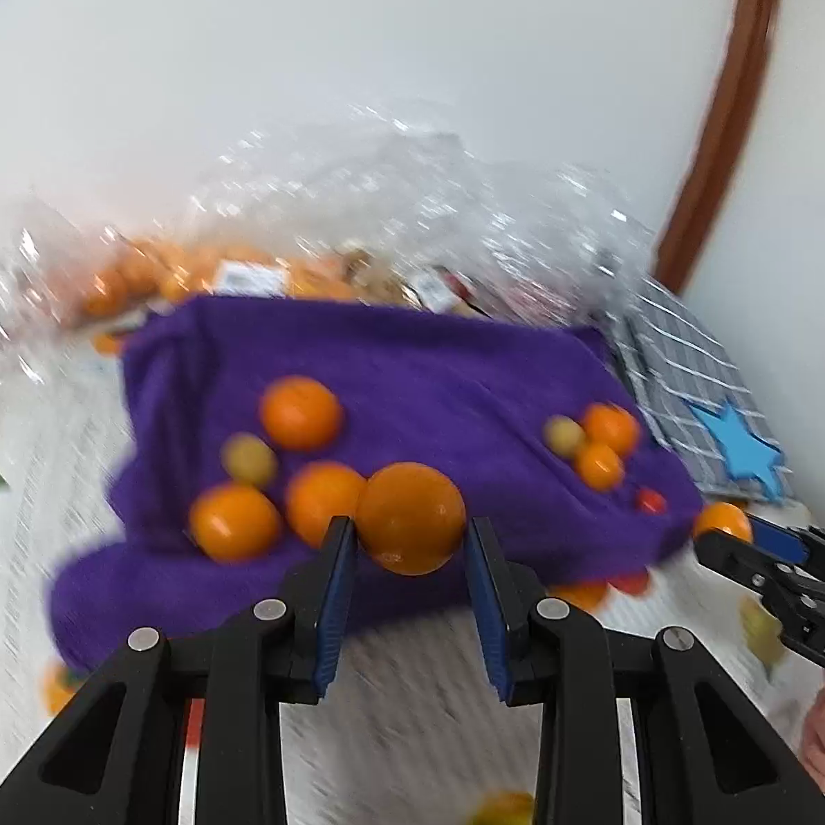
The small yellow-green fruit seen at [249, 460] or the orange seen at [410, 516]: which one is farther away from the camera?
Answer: It's the small yellow-green fruit.
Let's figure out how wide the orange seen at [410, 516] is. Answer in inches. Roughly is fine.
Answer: It measures about 1 inch.
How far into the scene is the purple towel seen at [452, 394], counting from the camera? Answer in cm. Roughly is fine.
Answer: It's about 30 centimeters away.
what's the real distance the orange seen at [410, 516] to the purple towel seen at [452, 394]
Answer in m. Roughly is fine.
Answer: 0.20 meters or so.
